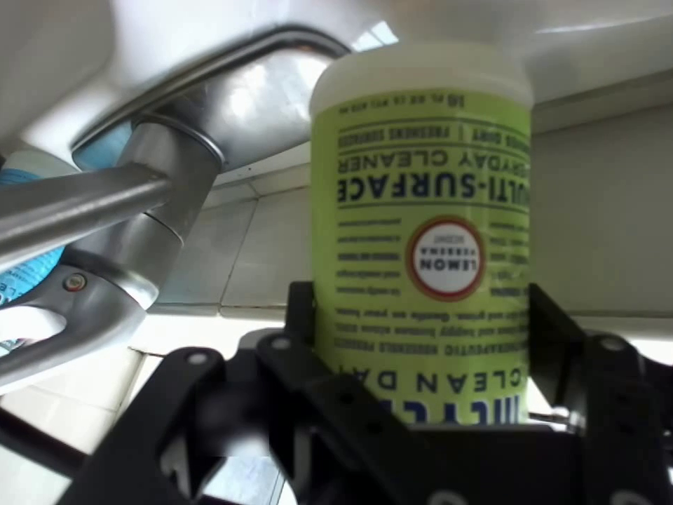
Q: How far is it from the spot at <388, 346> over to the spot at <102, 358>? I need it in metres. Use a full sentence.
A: In the real scene, the spot at <388, 346> and the spot at <102, 358> are separated by 0.493 metres, point to point.
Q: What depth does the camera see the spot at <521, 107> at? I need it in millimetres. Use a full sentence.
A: The distance from the camera to the spot at <521, 107> is 141 millimetres.
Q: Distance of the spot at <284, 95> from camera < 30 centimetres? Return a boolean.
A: true
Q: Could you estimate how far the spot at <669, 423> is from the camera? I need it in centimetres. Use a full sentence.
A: From the lens, the spot at <669, 423> is about 11.7 centimetres away.
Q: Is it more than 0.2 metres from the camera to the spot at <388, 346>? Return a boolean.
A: false
